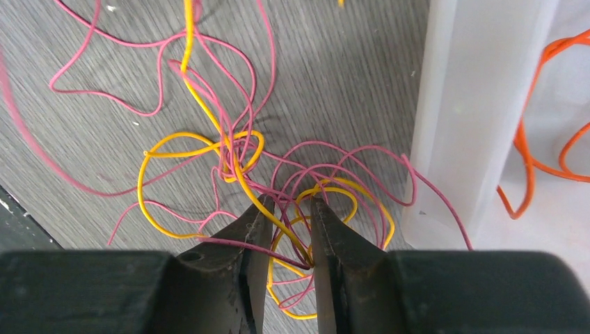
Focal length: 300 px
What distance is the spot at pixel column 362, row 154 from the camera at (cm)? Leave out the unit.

13.9

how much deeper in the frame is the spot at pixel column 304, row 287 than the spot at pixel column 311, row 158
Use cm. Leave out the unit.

4.8

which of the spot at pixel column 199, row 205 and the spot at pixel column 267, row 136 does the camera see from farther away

spot at pixel column 199, row 205

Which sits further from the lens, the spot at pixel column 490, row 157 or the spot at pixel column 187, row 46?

spot at pixel column 187, row 46

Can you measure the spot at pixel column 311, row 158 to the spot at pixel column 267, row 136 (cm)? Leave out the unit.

2.3

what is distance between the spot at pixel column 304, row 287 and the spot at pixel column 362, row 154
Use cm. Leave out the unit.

10.0

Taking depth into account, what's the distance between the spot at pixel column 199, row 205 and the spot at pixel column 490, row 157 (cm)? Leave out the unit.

13.8

